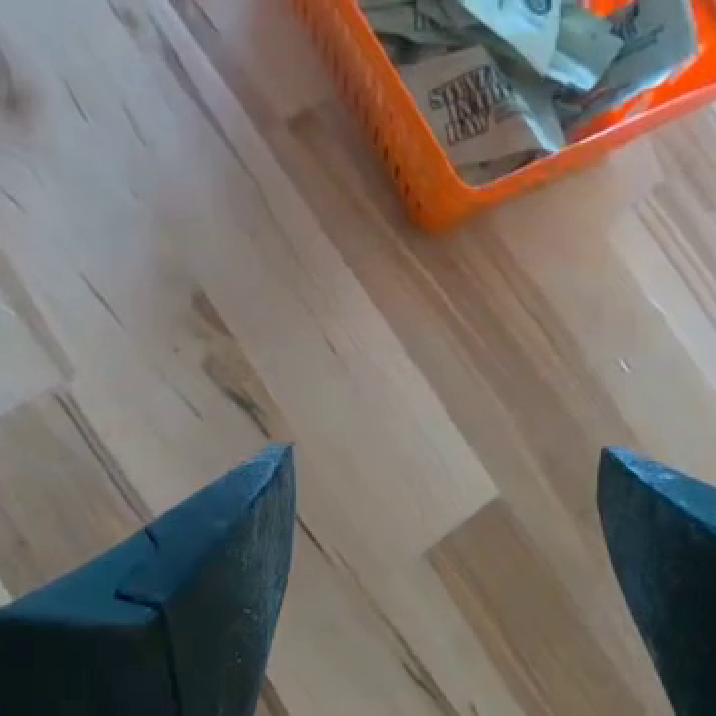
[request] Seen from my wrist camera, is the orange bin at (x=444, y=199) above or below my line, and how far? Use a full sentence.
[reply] To bring the jaws onto the orange bin at (x=444, y=199) vertically in the wrist view, the gripper should travel 3.5 centimeters up.
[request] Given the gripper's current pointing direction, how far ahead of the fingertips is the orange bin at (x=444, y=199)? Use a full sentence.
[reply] The gripper's remaining advance to be level with the orange bin at (x=444, y=199) is 8.3 centimeters.
